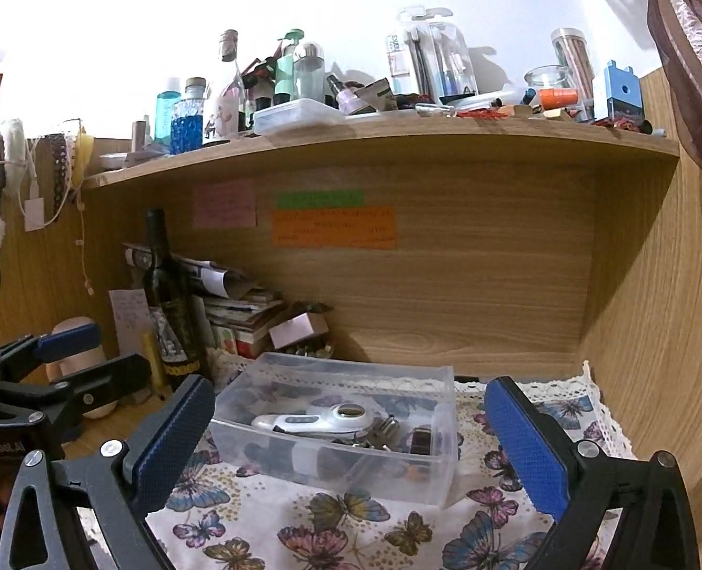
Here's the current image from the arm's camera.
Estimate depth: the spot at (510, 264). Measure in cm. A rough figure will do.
45 centimeters
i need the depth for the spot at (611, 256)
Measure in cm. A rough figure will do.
34 centimeters
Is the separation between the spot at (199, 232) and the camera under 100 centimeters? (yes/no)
Yes
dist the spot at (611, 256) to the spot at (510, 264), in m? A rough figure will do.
0.16 meters
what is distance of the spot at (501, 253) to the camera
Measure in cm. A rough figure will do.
45 centimeters
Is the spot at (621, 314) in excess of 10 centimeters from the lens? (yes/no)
Yes
